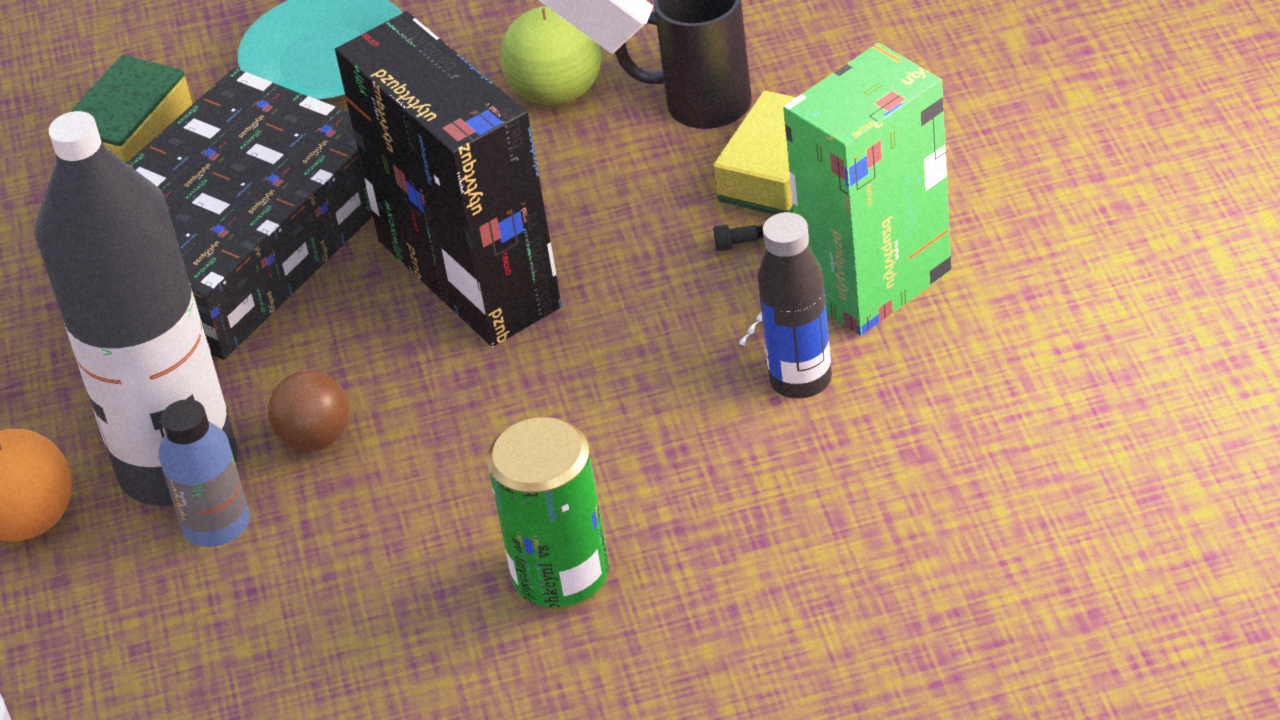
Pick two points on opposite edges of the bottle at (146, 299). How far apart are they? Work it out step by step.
Physical size ~ 8.6 cm
Edge pixels: (66, 327), (190, 285)
Size in the image = sqrt((190 - 66)**2 + (327 - 285)**2) = 131 px
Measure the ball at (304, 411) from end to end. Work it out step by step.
Physical size ~ 5.6 cm
Edge pixels: (268, 411), (348, 411)
Size in the image = 348 - 268 = 80 px
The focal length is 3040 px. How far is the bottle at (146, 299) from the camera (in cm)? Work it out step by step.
Distance from the camera = focal length * physical size / size in the image = 3040 * 8.6 / 131 = 199.6 cm
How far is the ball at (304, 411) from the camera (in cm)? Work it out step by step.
Distance from the camera = focal length * physical size / size in the image = 3040 * 5.6 / 80 = 212.8 cm
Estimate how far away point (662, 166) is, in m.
2.33
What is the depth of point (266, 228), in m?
2.22
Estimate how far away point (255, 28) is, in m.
2.48
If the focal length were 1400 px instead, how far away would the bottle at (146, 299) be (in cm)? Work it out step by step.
Distance from the camera = focal length * physical size / size in the image = 1400 * 8.6 / 131 = 91.9 cm
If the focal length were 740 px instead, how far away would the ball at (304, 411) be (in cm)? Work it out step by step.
Distance from the camera = focal length * physical size / size in the image = 740 * 5.6 / 80 = 51.8 cm
